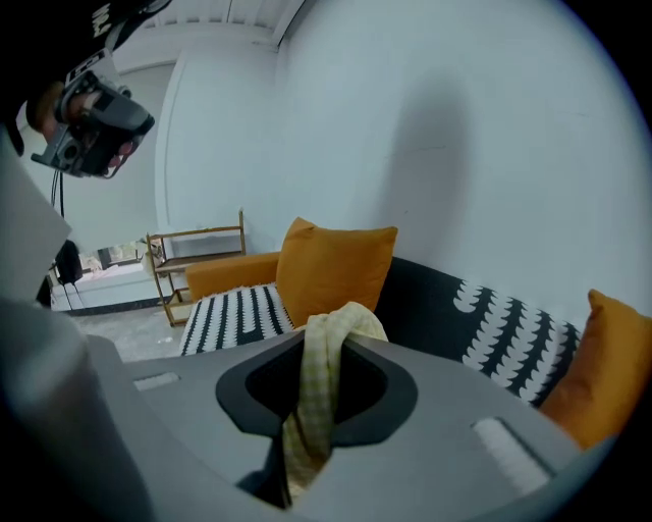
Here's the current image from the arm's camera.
Looking at pixel (259,205) and the striped seat near (228,310), what sits nearer the lens is the striped seat near (228,310).
When pixel (302,206) and pixel (288,264) are compared by distance to the camera, the closer is pixel (288,264).
From where the picture was taken, pixel (420,225) is about 35 cm away.
The estimated depth of pixel (430,291) from the camera is 30 cm.
From the camera's viewpoint, the closer of pixel (288,252) and pixel (206,218) is pixel (288,252).
A straight line from pixel (288,264) to the striped seat near (228,310) would be 33 cm long.
